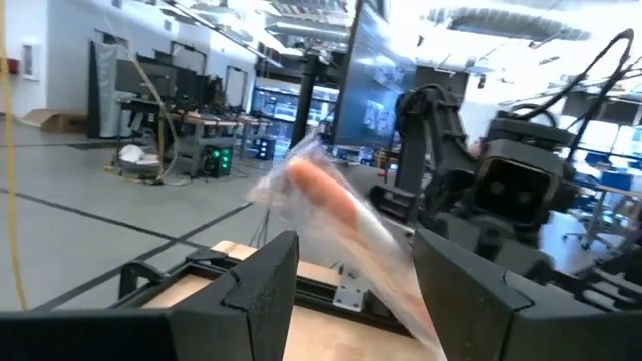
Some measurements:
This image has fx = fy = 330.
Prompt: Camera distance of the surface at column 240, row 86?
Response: ~229.0 in

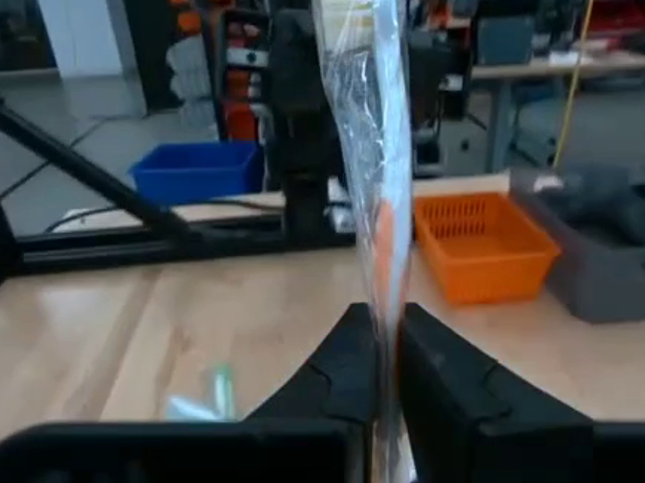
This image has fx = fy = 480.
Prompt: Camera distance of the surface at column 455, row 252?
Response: ~21.7 in

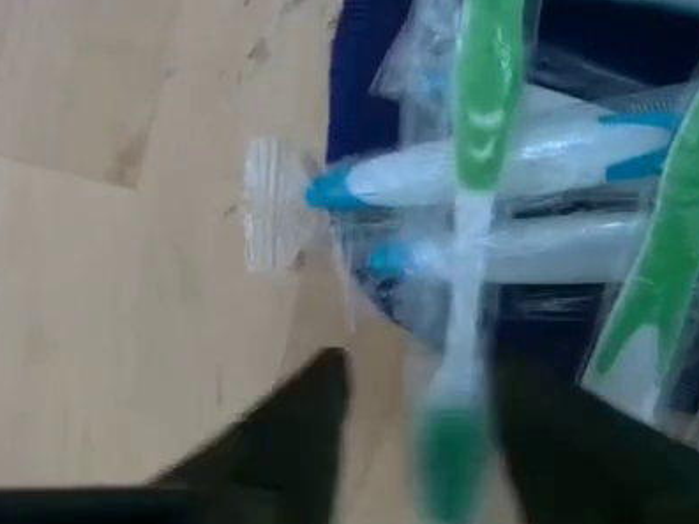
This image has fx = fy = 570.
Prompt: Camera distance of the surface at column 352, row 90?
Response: ~5.1 in

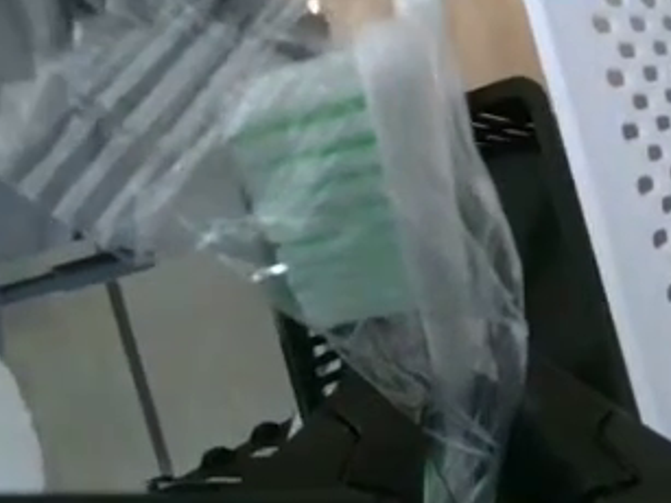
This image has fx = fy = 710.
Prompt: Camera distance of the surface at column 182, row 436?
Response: ~66.6 in

